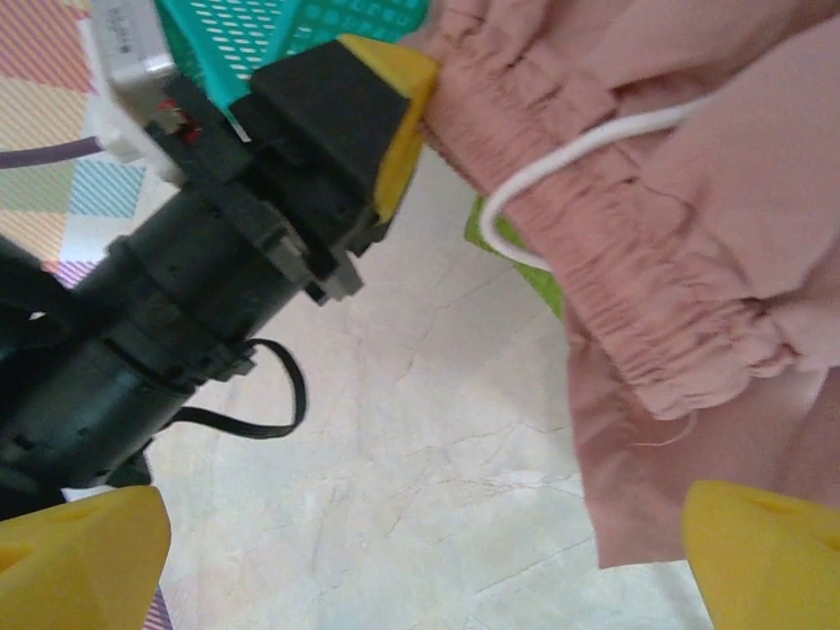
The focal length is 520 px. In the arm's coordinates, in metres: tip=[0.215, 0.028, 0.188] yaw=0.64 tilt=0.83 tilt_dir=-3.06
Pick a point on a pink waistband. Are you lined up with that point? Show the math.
Pink waistband: pixel (617, 222)
Going straight down, the gripper lands at: (702, 376)
Gap right in the image ≈ 0.001 m
Gap up in the image ≈ 0.058 m
Image right, in the arm's axes = (cos(yaw), sin(yaw)) = (cos(0.64), sin(0.64)) = (0.802, 0.597)
Image up, in the arm's axes = (-sin(yaw), cos(yaw)) = (-0.597, 0.802)
Move = gap right × image right + gap up × image up = 0.001 × (0.802, 0.597) + 0.058 × (-0.597, 0.802) = (-0.034, 0.047) m
Goal = tip + move = (0.215, 0.028) + (-0.034, 0.047) = (0.181, 0.075) m
Length of the move = √((-0.034)² + 0.047²) = 0.058 m
Lined up (within 0.02 m)? 0.058 ≥ 0.02, so no
